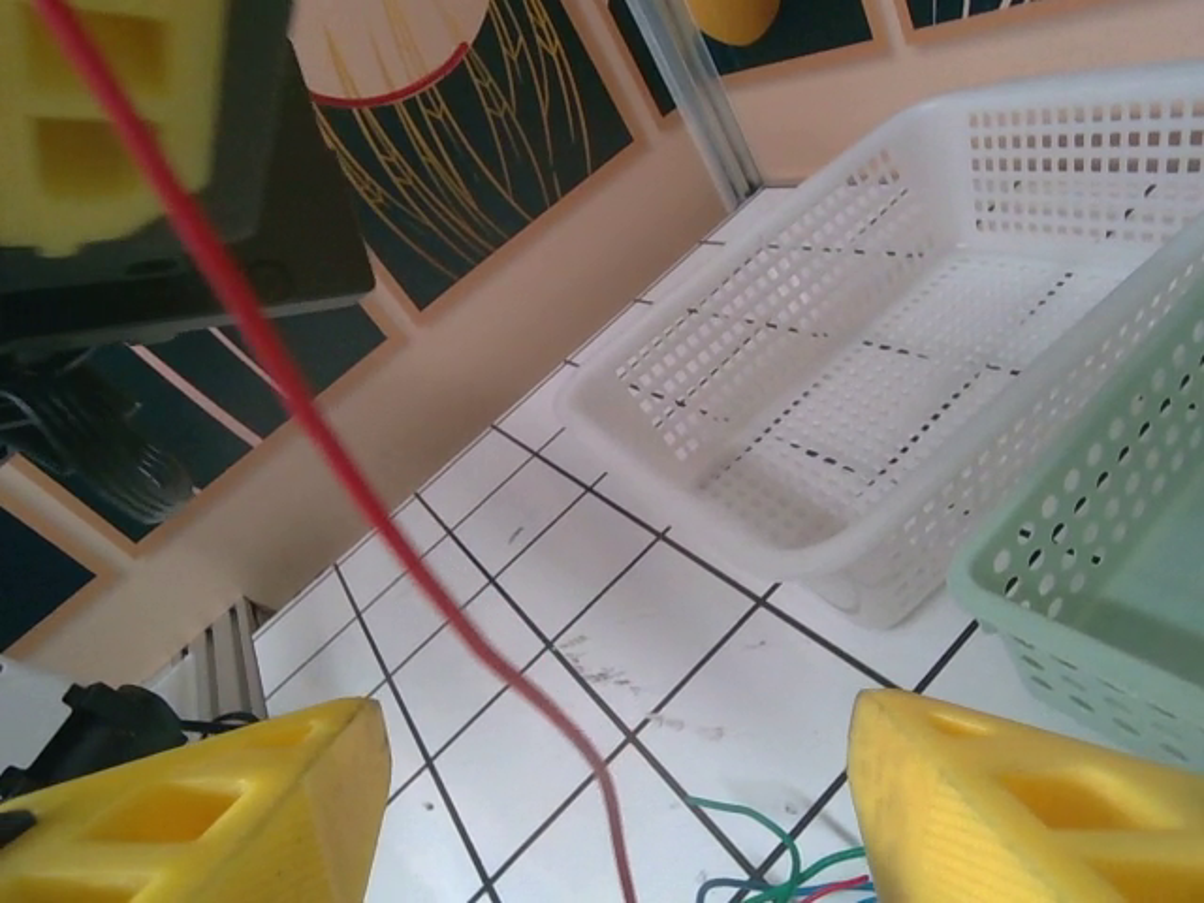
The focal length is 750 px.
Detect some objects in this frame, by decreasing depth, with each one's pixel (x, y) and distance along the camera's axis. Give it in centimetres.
1. white plastic basket: [834, 401]; 48.9 cm
2. green plastic basket: [1090, 572]; 30.1 cm

